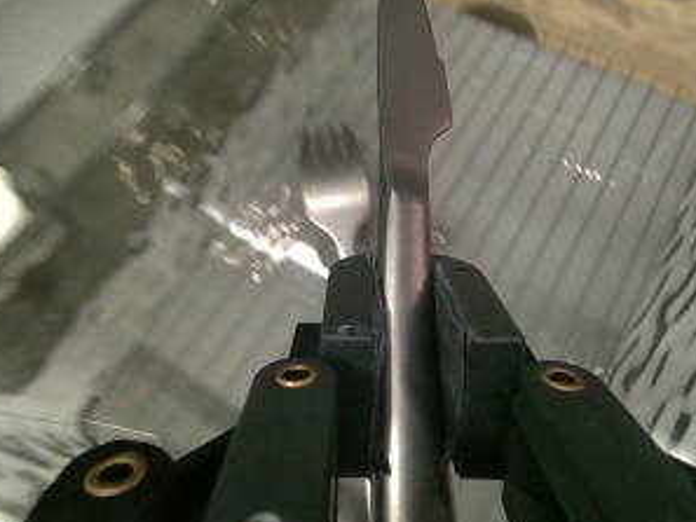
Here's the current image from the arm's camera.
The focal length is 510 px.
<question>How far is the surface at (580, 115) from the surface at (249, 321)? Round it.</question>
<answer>Best guess: 16 centimeters.</answer>
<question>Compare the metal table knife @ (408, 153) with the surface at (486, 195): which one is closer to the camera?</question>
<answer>Going with the metal table knife @ (408, 153).</answer>
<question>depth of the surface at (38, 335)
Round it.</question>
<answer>Approximately 18 centimeters.</answer>
